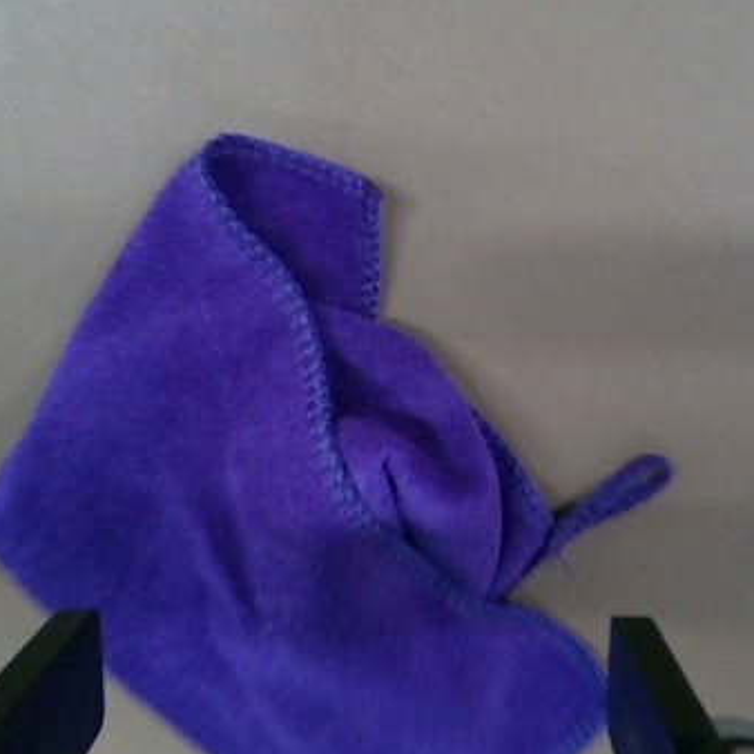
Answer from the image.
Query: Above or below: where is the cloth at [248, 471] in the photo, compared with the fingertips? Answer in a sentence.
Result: In the photo, the cloth at [248, 471] is above the fingertips.
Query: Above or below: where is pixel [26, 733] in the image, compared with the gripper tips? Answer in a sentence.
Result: Pixel [26, 733] appears below the gripper tips in the image.
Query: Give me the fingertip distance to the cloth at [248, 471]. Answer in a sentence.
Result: It measures 2.7 inches.
